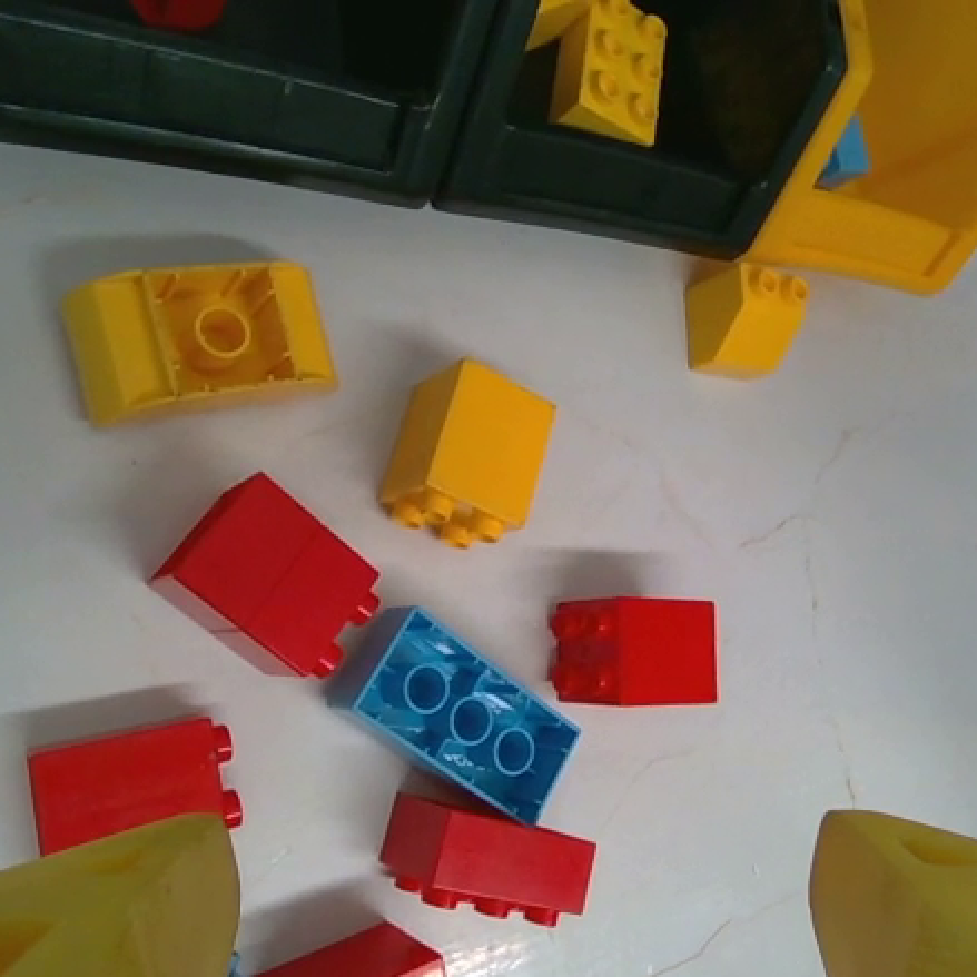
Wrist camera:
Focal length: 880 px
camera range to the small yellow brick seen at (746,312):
304 millimetres
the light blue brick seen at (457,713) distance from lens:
241 millimetres
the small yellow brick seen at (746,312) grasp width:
41 millimetres
